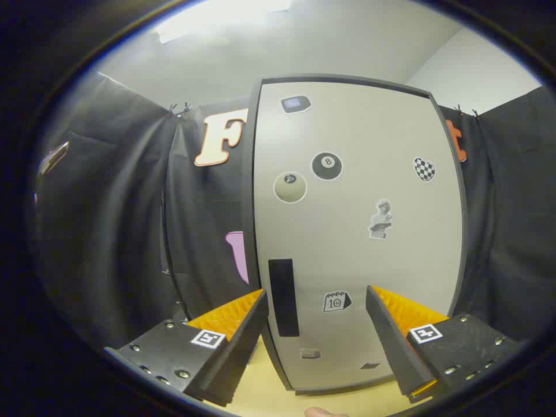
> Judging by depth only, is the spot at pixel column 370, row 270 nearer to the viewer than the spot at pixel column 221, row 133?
yes
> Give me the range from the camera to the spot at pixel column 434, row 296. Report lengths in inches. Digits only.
3.4
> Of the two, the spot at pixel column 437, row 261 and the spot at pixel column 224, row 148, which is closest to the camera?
spot at pixel column 437, row 261
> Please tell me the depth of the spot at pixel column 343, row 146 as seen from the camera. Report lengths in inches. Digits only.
4.1
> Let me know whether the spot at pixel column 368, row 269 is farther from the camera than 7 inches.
no
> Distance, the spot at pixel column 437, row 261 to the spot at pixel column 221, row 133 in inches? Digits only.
15.0
